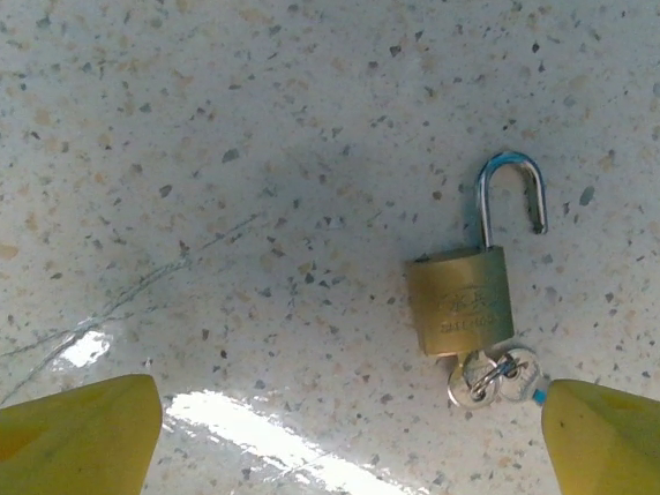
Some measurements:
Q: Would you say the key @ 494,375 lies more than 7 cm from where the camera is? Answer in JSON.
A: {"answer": true}
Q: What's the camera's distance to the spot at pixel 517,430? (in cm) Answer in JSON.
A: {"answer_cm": 12.8}
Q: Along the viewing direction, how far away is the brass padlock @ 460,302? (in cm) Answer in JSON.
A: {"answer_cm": 10.9}
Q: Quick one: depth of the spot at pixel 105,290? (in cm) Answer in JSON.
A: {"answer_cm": 11.8}
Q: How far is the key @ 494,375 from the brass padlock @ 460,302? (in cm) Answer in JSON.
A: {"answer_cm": 3.0}
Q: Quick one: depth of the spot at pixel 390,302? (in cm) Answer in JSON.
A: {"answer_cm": 12.1}
